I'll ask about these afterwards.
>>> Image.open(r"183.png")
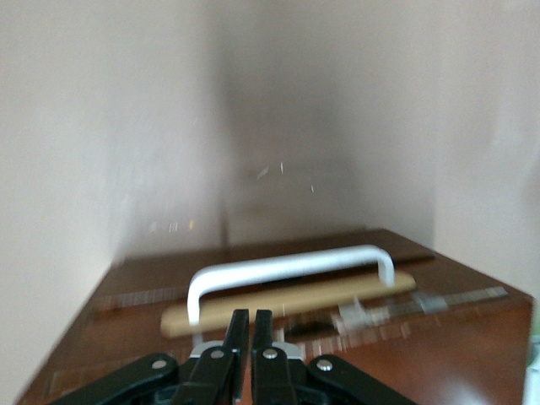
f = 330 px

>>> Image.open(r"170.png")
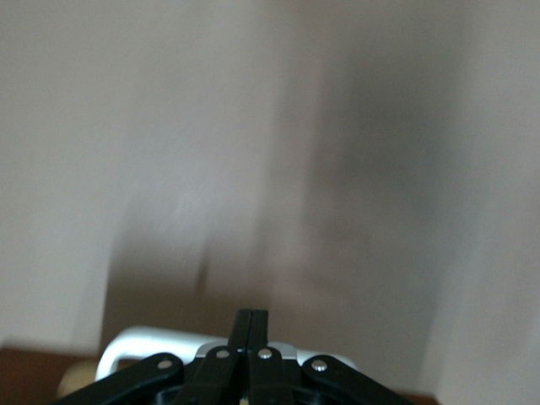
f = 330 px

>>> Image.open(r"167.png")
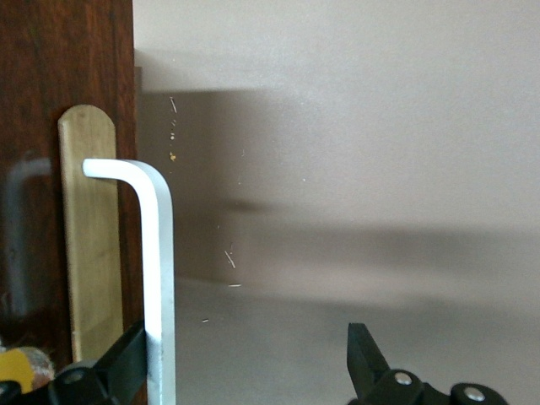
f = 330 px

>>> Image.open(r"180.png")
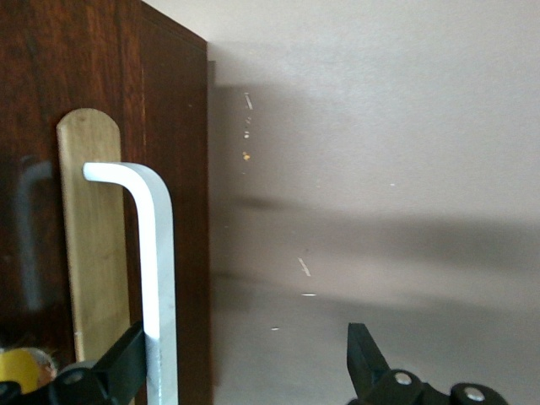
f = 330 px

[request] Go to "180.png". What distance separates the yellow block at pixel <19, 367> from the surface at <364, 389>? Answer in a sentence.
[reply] The yellow block at pixel <19, 367> and the surface at <364, 389> sit about 13.0 centimetres from each other.
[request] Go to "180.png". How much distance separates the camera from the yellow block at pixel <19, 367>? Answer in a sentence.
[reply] The camera depth at the yellow block at pixel <19, 367> is 12.4 centimetres.
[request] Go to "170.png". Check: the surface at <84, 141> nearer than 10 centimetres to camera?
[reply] no
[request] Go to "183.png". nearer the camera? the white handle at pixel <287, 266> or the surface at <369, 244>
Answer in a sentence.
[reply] The white handle at pixel <287, 266> and the surface at <369, 244> differ in depth, and the closer of them is the white handle at pixel <287, 266>.
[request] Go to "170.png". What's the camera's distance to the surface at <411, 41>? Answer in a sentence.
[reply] The surface at <411, 41> appears at a camera distance of 33.0 centimetres.
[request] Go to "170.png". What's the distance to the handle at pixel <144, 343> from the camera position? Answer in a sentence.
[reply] The camera is separated from the handle at pixel <144, 343> by 23.0 centimetres.
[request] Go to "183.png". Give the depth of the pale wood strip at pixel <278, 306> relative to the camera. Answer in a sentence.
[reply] The camera sees the pale wood strip at pixel <278, 306> at a depth of 24.7 centimetres.
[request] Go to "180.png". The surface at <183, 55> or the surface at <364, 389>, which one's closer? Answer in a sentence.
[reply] For the surface at <364, 389> versus the surface at <183, 55>, closer to the camera is the surface at <364, 389>.
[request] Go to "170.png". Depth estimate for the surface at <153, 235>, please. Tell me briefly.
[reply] The depth of the surface at <153, 235> is 33.6 centimetres.
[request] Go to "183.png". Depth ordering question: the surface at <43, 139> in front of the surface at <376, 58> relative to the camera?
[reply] yes
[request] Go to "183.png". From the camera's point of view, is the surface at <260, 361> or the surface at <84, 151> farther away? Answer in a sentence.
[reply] Depth comparison of the surface at <84, 151> and the surface at <260, 361>: the farther is the surface at <84, 151>.
